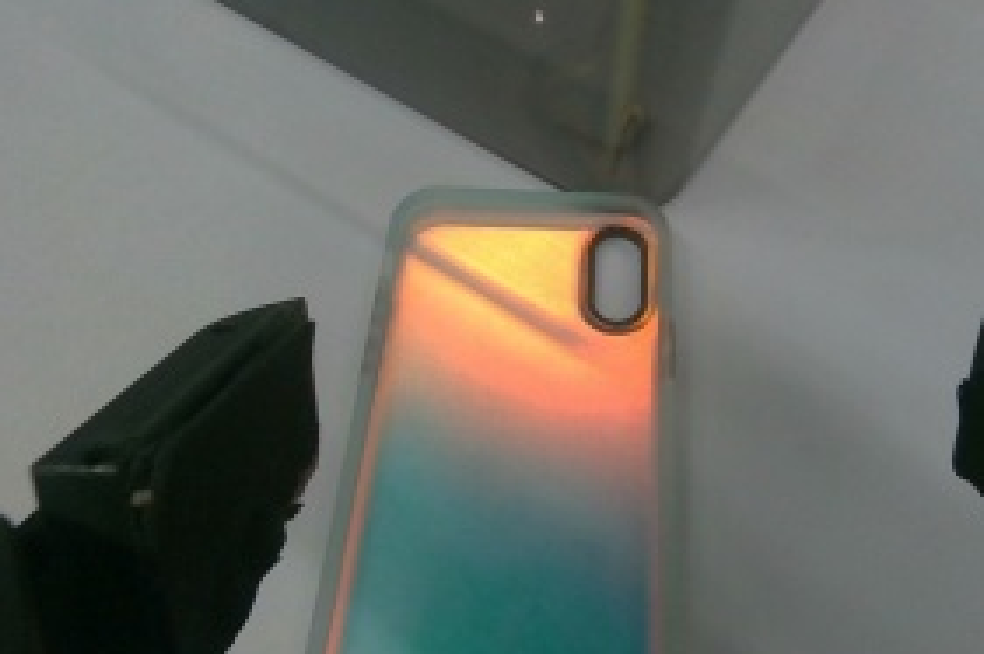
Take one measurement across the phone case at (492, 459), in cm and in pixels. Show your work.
Physical size ≈ 7.4 cm
Edges: (349, 450), (663, 471)
Apparent size = sqrt((663 - 349)^2 + (471 - 450)^2) = 315 px
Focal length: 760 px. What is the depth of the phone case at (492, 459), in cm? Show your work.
Distance = focal length * physical size / apparent size = 760 * 7.4 / 315 = 17.9 cm
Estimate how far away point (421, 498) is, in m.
0.175
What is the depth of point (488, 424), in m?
0.184
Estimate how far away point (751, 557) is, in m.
0.171
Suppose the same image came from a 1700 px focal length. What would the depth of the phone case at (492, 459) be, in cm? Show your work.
Distance = focal length * physical size / apparent size = 1700 * 7.4 / 315 = 39.9 cm
